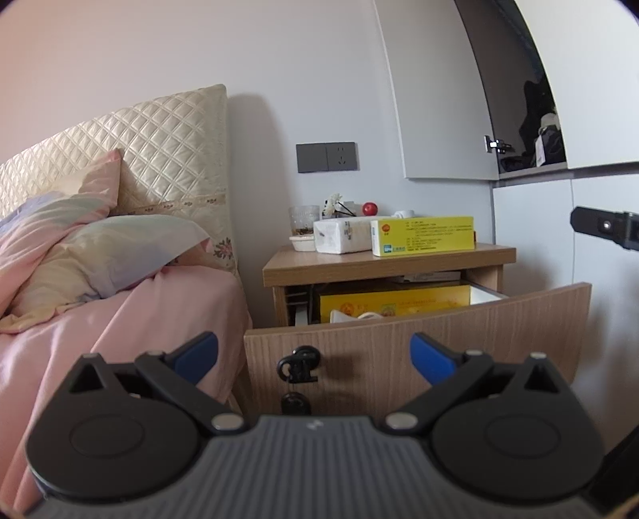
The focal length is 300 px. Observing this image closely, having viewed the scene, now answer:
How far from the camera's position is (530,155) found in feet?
2.417

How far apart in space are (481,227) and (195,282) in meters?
0.882

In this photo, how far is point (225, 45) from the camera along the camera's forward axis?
0.735 m

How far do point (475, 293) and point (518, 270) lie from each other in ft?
1.514

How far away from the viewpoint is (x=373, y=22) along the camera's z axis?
2.480 feet

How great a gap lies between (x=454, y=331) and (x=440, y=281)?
298 millimetres

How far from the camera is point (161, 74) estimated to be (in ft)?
2.385

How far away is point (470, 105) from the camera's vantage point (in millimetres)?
797

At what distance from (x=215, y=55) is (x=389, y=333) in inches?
38.33

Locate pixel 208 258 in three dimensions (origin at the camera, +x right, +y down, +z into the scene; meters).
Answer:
(-0.265, -0.020, 0.691)

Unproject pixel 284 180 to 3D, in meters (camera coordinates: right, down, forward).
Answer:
(-0.095, -0.246, 0.820)

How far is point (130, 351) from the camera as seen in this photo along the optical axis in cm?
23.1

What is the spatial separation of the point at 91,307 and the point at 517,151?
1.223 m

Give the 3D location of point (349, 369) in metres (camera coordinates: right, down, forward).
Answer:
(0.027, 0.087, 0.239)

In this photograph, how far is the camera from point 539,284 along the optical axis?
2.220 feet

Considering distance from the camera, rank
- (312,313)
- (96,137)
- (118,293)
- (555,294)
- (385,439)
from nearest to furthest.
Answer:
(385,439) → (555,294) → (118,293) → (312,313) → (96,137)

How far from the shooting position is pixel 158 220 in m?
0.480

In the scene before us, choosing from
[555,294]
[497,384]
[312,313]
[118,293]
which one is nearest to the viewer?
[497,384]

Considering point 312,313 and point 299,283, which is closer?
point 299,283

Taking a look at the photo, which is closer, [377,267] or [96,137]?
[377,267]

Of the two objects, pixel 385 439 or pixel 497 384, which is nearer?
pixel 385 439

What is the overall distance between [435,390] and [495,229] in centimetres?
101.7

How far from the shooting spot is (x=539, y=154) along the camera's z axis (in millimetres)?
666
